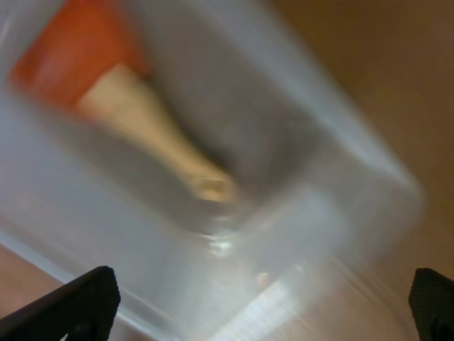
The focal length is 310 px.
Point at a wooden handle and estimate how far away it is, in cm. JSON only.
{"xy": [119, 100], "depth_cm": 22.4}
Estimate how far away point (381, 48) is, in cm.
22.7
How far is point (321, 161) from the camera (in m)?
0.258
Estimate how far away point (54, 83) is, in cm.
22.4
